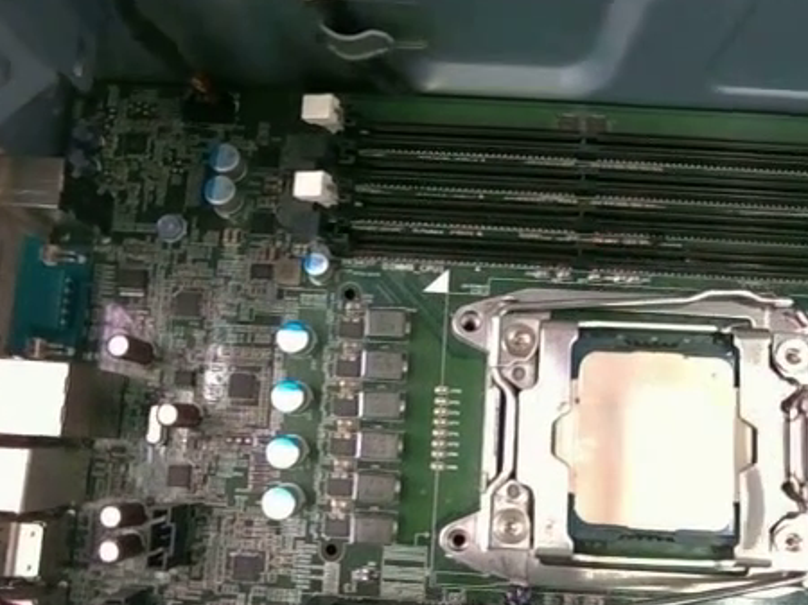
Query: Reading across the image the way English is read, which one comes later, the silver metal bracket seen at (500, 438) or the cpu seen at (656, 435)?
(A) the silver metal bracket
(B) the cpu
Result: B
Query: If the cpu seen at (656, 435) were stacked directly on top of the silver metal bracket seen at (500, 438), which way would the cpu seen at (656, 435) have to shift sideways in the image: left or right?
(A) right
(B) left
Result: B
